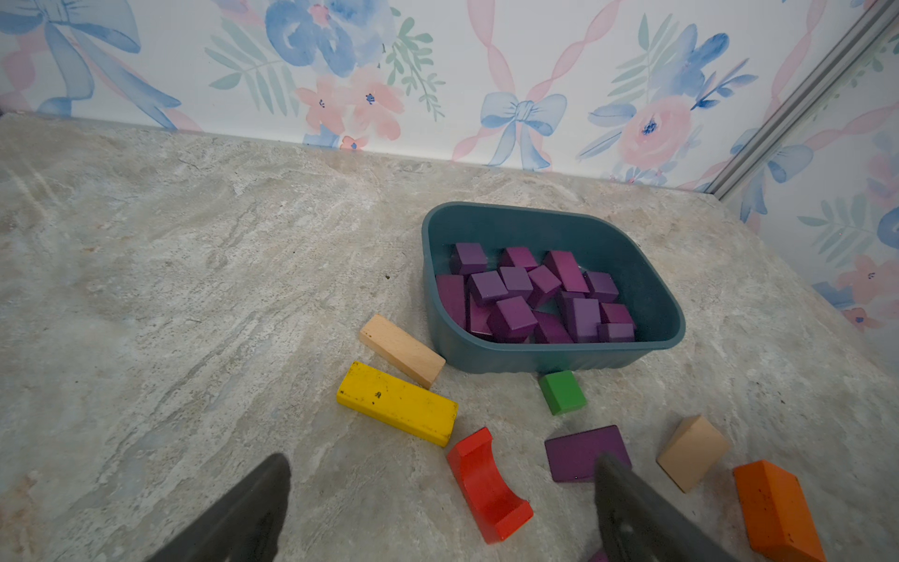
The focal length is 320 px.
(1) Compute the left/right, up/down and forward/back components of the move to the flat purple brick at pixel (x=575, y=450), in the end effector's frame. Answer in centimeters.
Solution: It's 10.0 cm right, 12.4 cm down and 9.8 cm forward.
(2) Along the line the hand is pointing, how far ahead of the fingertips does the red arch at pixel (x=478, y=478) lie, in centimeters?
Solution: Estimated 7.7 cm.
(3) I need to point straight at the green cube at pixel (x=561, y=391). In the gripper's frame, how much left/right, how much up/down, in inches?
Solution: The in-plane displacement from the gripper axis to the green cube at pixel (x=561, y=391) amounts to 4.0 in right and 4.4 in down.
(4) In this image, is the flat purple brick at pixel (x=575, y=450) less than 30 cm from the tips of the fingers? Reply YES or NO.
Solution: YES
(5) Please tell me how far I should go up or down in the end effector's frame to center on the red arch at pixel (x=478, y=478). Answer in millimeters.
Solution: For the arm to point straight at the red arch at pixel (x=478, y=478), its up/down shift in the end effector's frame is 124 mm down.
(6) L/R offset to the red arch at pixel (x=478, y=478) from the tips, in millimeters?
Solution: Approximately 25 mm right.
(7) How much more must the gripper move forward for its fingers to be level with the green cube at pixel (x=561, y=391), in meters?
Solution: Roughly 0.143 m.
